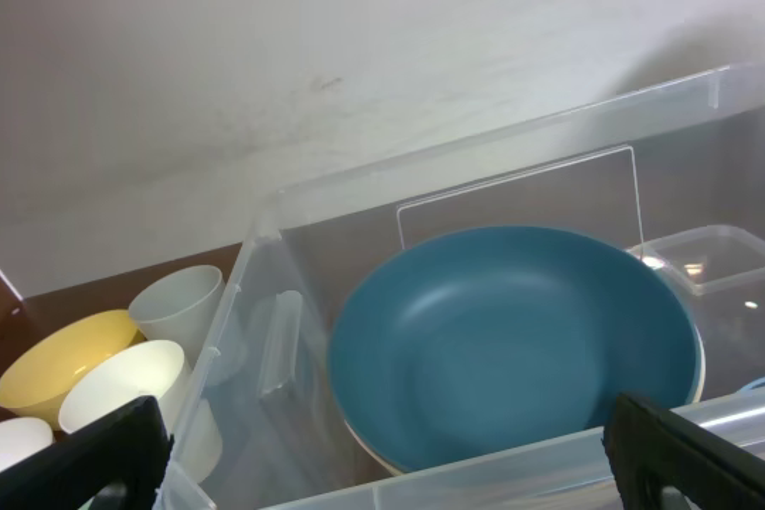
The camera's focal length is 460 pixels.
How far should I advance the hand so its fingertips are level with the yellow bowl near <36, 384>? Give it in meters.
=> About 0.24 m, forward only.
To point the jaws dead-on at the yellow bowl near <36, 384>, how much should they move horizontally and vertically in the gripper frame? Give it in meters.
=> To line the gripper up with the yellow bowl near <36, 384> in its own frame, it should move 0.31 m left and 0.21 m down.
